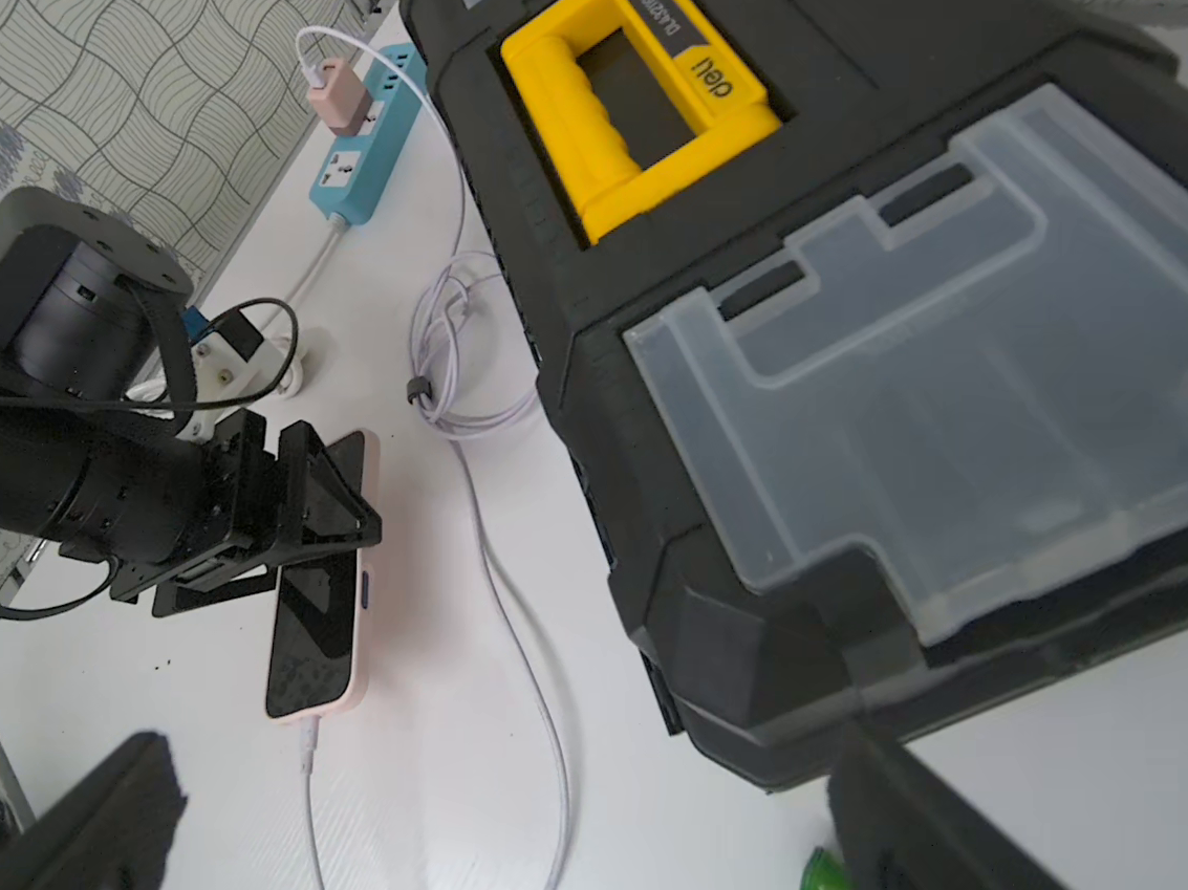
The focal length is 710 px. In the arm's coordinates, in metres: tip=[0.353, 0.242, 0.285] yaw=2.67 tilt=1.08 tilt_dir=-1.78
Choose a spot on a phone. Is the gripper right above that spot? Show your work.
Phone: pixel (321, 587)
Spot straight below the gripper: (772, 821)
Offset right in the picture ≈ -0.207 m
Offset up in the picture ≈ 0.101 m
Picture right, in the arm's axes = (cos(yaw), sin(yaw)) = (cos(2.67), sin(2.67)) = (-0.891, 0.454)
Picture up, in the arm's axes = (-sin(yaw), cos(yaw)) = (-0.454, -0.891)
Move = offset right · picture right + offset up · picture up = -0.207 · (-0.891, 0.454) + 0.101 · (-0.454, -0.891) = (0.139, -0.184) m
Goal = tip + move = (0.353, 0.242) + (0.139, -0.184) = (0.492, 0.058) m
Distance to move = √(0.139² + (-0.184)²) = 0.231 m
Lined up (within 0.02 m)? 0.231 ≥ 0.02, so no
